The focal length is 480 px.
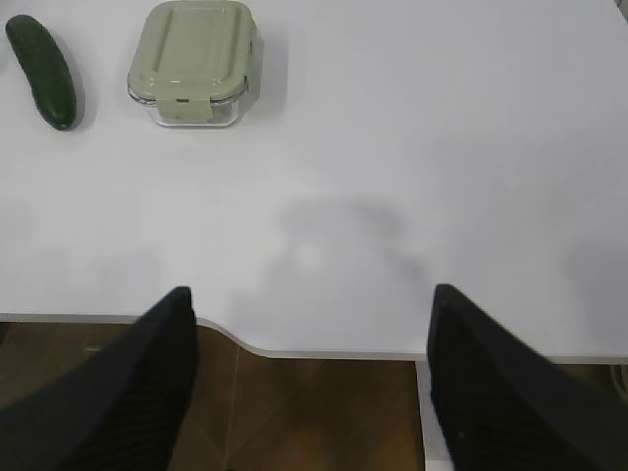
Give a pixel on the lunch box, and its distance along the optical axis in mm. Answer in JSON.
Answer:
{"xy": [193, 61], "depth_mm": 433}

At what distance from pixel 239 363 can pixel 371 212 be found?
72.3 centimetres

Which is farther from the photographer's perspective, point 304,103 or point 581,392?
point 304,103

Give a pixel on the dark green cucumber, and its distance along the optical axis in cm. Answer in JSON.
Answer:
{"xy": [42, 72], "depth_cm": 45.8}

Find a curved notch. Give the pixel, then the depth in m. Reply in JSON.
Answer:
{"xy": [246, 343], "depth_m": 0.347}

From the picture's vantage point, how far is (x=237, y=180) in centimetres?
42.8

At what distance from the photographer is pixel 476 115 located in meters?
0.474

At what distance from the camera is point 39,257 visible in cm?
38.5

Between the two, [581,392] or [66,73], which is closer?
[581,392]

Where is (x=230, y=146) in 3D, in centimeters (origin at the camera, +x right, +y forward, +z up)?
(-8.0, 45.0, 6.6)

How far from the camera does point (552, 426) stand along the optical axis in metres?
0.065

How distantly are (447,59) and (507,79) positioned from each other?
6.6cm

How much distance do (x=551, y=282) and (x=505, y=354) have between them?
32.4 cm

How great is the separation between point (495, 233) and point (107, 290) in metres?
0.311

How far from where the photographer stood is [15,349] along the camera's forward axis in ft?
3.385

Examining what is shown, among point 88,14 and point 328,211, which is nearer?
point 328,211

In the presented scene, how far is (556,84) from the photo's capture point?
49.7 cm

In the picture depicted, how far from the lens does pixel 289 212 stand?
16.11 inches

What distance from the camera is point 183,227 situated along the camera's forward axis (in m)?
0.401

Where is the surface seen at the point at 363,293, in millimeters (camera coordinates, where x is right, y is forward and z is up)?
(36, 368, -58)
